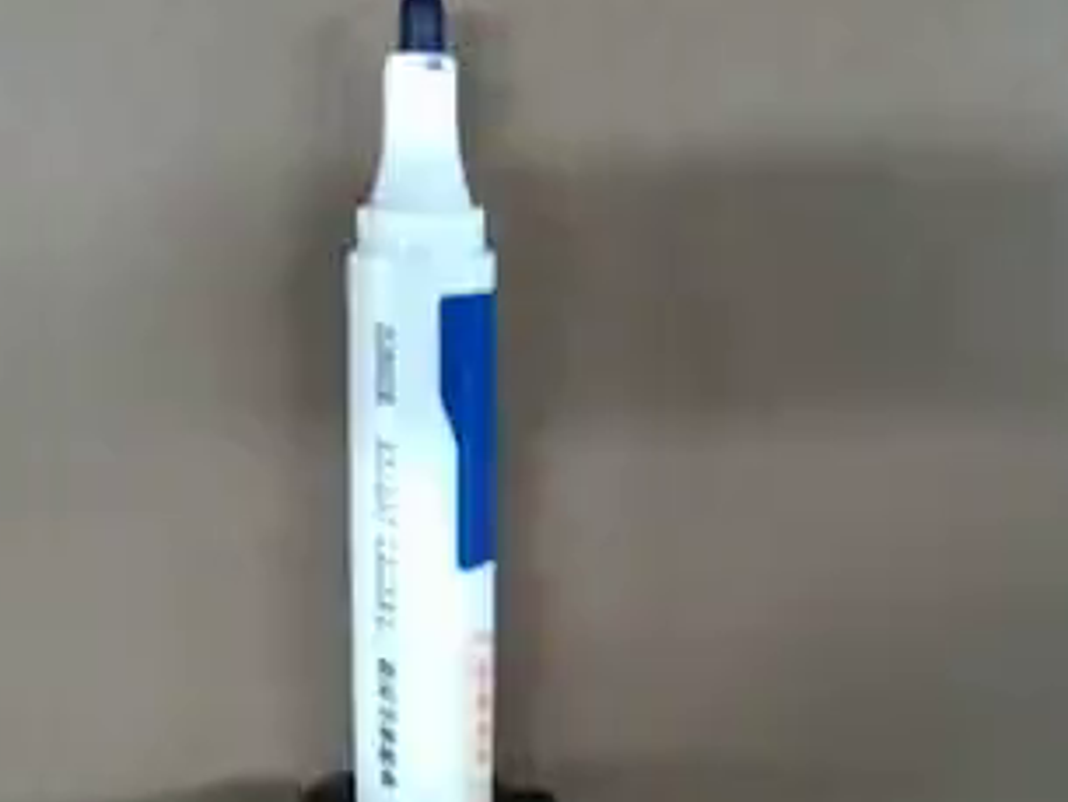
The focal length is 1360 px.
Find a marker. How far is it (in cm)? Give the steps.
Location: (421, 267)
Opposite edges: (355, 611), (491, 611)
Apparent size = 491 - 355 = 136 px
Real size: about 1.4 cm
Distance from the camera = focal length * real size / apparent size = 1360 * 1.4 / 136 = 14.0 cm
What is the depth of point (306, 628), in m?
0.156
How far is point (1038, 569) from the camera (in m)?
0.157
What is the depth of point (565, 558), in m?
0.156
